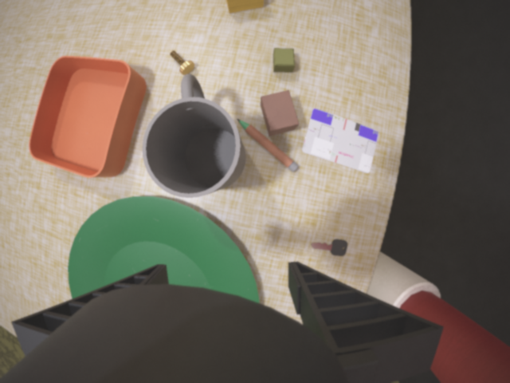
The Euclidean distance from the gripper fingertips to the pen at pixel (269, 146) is 178 millimetres.
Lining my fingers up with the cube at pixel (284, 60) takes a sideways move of 48 millimetres right.
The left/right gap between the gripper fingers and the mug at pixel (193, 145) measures 53 millimetres left.
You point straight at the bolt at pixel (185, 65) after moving 62 millimetres left and 175 millimetres up.
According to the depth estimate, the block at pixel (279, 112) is 256 millimetres from the camera.
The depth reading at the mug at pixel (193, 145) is 289 millimetres.
